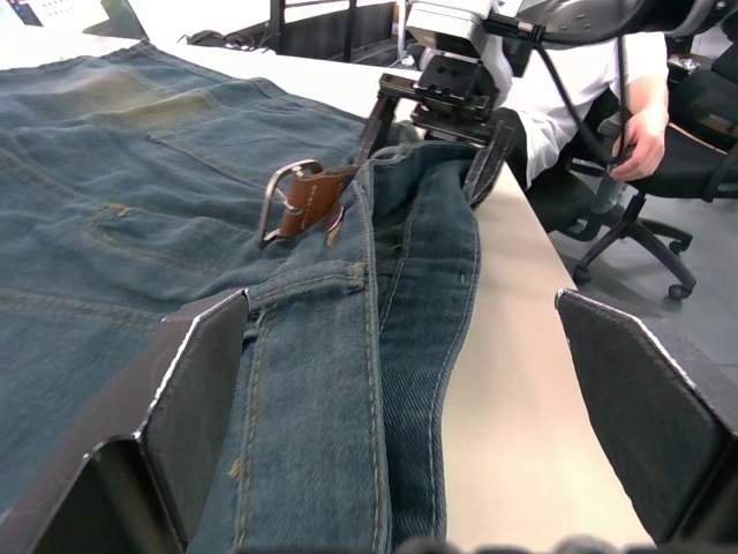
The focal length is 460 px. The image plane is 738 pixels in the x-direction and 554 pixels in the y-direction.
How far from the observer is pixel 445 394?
176 mm

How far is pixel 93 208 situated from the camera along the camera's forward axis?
255mm

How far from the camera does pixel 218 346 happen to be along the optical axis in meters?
0.082

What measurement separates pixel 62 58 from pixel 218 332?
1.890ft

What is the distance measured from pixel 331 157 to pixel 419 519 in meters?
0.270

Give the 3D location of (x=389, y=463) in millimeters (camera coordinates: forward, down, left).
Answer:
(153, 65, -7)

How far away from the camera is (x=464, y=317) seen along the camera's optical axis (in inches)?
8.15

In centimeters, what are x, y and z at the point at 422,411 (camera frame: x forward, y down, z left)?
(16.6, 5.1, -2.0)

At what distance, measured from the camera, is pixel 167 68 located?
49.1cm

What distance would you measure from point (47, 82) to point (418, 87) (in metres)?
0.357

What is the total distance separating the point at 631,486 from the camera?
0.075 m

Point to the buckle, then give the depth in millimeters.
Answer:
(294, 200), 228 millimeters

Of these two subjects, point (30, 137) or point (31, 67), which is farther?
point (31, 67)

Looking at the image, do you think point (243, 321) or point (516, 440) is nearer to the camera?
point (243, 321)

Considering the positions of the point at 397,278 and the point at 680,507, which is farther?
the point at 397,278

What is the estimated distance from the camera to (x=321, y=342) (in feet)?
0.534

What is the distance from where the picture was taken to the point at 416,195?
267 millimetres

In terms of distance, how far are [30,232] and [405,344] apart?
0.651 feet
